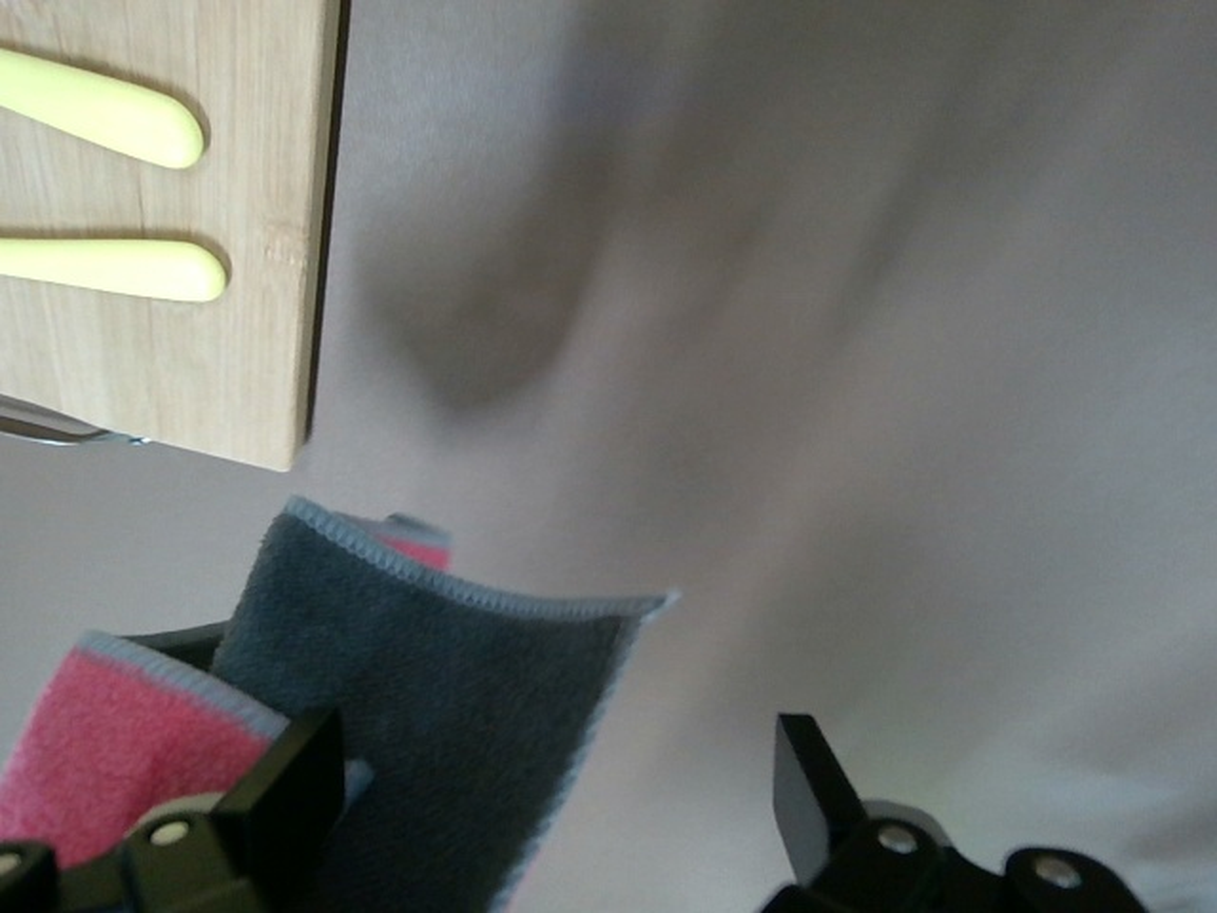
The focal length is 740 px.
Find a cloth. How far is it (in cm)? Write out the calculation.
Position in the image: (470, 689)
Edges: (222, 678), (573, 772)
Size in the image = sqrt((573 - 222)**2 + (772 - 678)**2) = 363 px
Actual size ~ 7.9 cm
Depth = focal length * actual size / size in the image = 740 * 7.9 / 363 = 16.1 cm
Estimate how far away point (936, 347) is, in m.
0.29
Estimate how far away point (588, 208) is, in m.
0.26
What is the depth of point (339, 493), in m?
0.34
